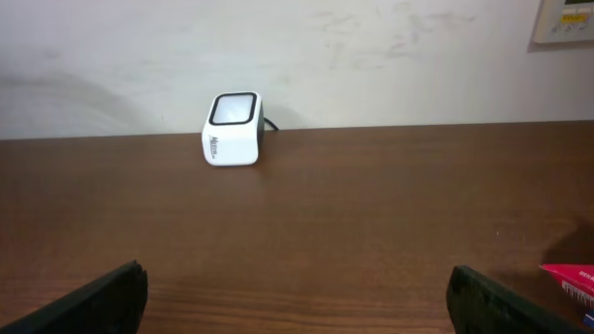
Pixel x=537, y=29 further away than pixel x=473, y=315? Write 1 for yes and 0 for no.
1

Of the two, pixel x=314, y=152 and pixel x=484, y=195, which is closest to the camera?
pixel x=484, y=195

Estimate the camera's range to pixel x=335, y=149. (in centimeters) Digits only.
54.5

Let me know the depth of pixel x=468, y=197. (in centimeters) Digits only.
40.0

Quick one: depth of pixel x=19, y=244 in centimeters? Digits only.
38.7

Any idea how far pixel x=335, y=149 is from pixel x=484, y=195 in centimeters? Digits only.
23.4

